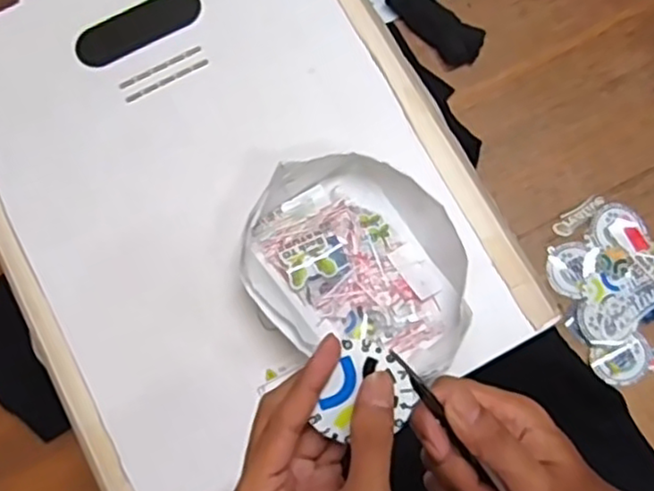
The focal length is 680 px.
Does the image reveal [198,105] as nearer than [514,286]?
No

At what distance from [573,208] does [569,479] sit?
0.466 meters

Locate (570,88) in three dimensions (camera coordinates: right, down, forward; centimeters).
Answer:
(28.5, -18.3, 79.2)

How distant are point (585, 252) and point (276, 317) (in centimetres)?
39.1

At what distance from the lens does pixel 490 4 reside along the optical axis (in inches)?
33.01

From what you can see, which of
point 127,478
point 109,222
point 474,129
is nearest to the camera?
point 127,478

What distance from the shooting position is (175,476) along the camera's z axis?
21.75 inches

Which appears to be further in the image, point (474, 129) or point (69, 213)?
point (474, 129)

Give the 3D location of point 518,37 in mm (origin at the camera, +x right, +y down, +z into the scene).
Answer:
(229, -248, 815)

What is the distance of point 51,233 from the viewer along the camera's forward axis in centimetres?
60.9

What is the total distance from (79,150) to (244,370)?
9.87 inches

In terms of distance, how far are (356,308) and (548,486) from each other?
0.827 feet

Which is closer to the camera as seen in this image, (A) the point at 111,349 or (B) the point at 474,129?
(A) the point at 111,349

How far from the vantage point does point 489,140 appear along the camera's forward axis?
0.784 m

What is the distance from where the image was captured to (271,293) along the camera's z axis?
21.25 inches

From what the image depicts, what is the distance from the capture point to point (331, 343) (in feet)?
1.096

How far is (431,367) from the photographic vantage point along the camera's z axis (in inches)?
20.28

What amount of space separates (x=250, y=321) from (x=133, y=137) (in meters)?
0.202

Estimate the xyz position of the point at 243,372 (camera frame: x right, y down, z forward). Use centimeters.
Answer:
(-6.9, 10.6, 57.0)

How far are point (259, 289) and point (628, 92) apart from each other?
1.718ft

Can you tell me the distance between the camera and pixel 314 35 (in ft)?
2.086

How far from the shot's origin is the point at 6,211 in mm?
614

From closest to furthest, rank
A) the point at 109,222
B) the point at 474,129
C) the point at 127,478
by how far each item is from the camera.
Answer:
the point at 127,478 → the point at 109,222 → the point at 474,129
